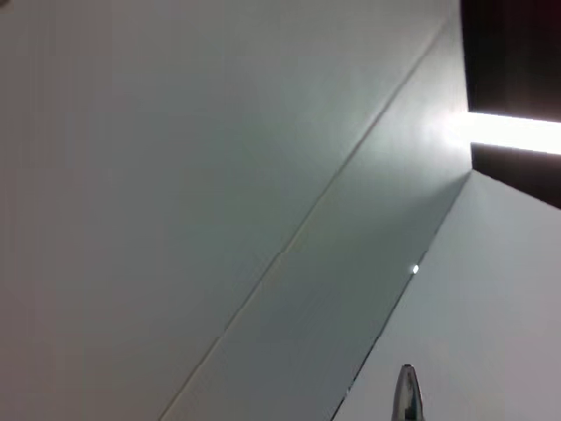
[request] Estimate the distance from the camera to the spot at pixel column 544, row 91. In inches, please. Return JSON.
[reply] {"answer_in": 106.8}
[request] What depth does the camera see the spot at pixel column 501, row 360 at in inches? Return JSON.
[reply] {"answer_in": 37.8}
[request] Depth comparison between the spot at pixel column 249, row 41 and the spot at pixel column 308, row 354: which is farther? Return JSON.
[reply] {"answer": "spot at pixel column 308, row 354"}
[request] Find the distance between the spot at pixel column 249, row 41 and the spot at pixel column 544, row 91. In inches, please. Return JSON.
[reply] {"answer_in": 102.6}
[request] From this vantage point, how far off is the spot at pixel column 436, row 50 in inches? Return JSON.
[reply] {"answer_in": 36.3}
[request] Quick one: depth of the spot at pixel column 502, row 249 in inches? Return JSON.
[reply] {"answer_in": 42.9}
[request] I want to know how far the spot at pixel column 436, row 50 is from the spot at pixel column 502, row 249. In inches, please. Return JSON.
[reply] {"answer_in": 17.0}
